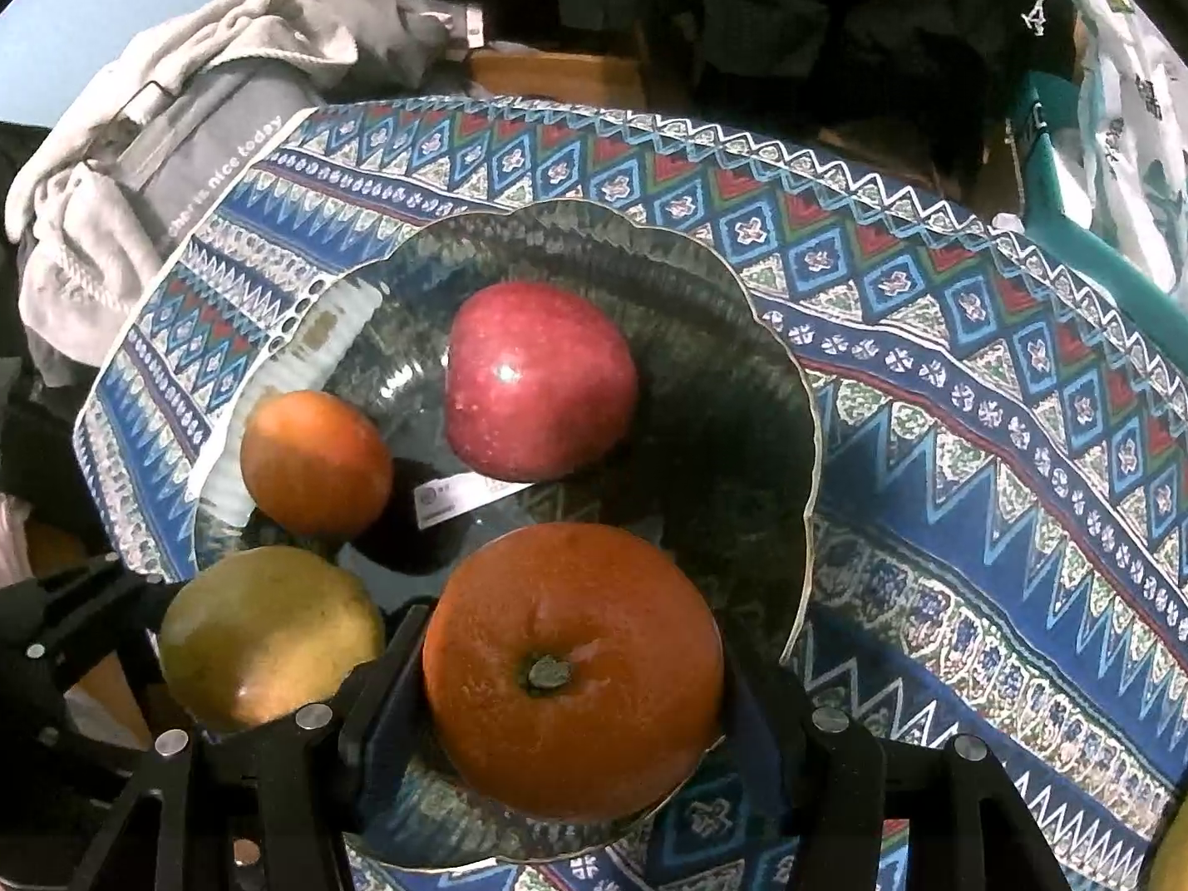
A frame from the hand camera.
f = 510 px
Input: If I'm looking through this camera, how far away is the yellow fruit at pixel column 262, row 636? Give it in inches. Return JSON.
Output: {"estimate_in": 4.8}
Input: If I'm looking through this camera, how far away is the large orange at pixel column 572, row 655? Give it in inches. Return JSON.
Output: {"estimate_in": 3.1}
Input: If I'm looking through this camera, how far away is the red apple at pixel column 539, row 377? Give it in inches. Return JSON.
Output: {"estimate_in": 5.8}
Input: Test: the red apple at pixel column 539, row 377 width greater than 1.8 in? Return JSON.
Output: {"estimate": true}
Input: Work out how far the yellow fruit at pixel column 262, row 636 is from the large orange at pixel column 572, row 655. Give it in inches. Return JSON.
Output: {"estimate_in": 3.9}
